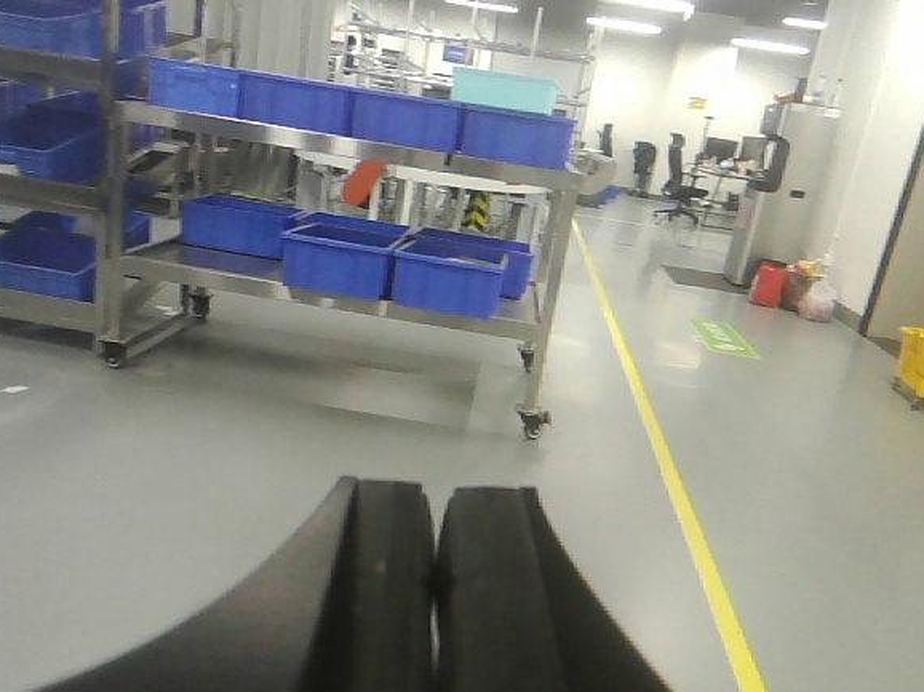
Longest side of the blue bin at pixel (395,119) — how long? 0.33 m
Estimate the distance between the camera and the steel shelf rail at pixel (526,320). 2.53 m
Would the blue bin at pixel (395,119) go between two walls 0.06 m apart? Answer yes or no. No
